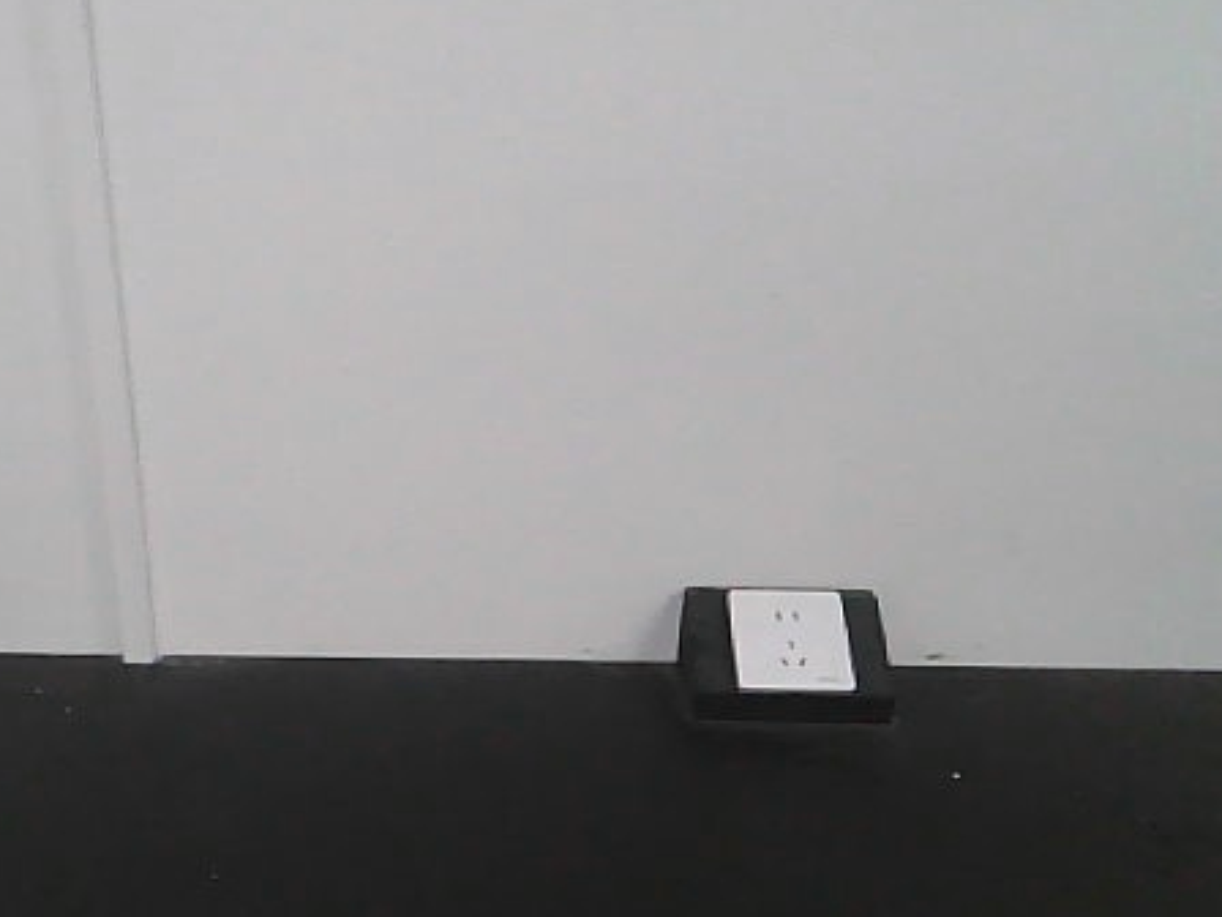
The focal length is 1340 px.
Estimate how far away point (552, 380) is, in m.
0.986
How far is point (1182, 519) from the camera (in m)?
1.018
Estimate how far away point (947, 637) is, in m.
1.074
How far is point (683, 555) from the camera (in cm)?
103.8
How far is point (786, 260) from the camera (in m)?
0.946
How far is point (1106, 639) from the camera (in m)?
1.065
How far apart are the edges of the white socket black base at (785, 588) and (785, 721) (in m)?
0.104
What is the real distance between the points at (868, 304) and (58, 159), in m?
0.581
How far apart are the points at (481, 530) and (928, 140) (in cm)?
41.8
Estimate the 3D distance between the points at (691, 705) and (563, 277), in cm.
32.9
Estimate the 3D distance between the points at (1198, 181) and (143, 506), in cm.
78.3
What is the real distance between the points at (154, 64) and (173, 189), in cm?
8.2
